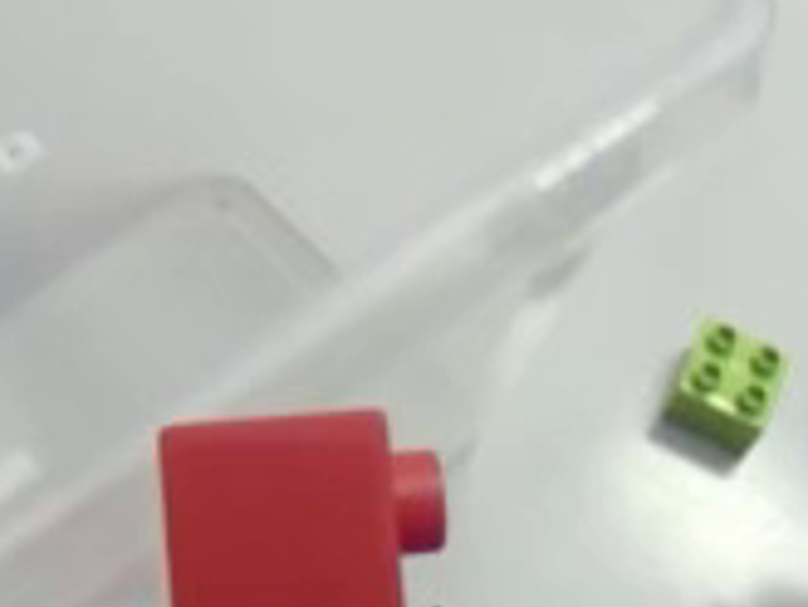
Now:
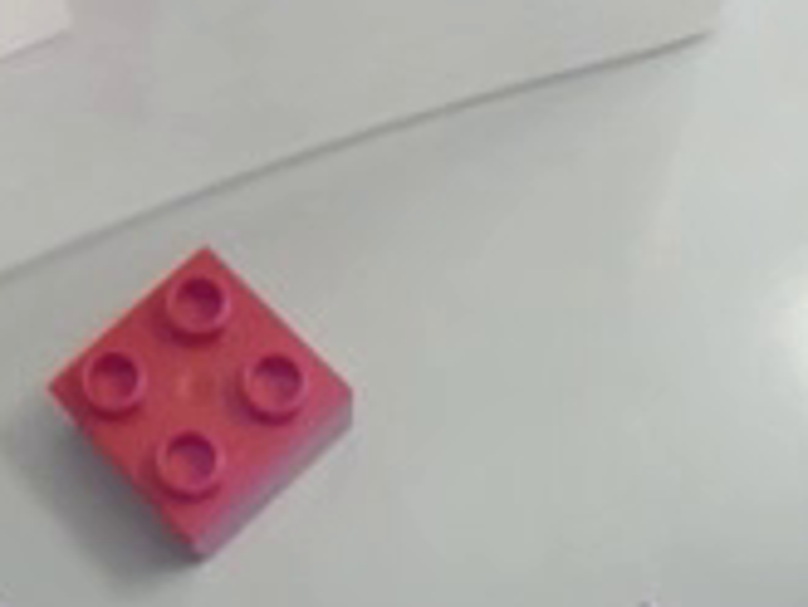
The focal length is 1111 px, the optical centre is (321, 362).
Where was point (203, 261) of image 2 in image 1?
out of view
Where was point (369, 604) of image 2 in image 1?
out of view
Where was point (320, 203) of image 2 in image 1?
out of view
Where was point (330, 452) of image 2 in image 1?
out of view
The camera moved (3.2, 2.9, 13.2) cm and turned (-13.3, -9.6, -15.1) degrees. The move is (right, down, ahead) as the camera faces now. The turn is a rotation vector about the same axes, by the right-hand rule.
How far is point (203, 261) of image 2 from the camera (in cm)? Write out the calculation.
Same point in image 1: out of view, so can't triangulate
Depth by eye ≈ 16.2 cm
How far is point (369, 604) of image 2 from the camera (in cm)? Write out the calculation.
Same point in image 1: out of view, so can't triangulate
Depth by eye ≈ 16.6 cm
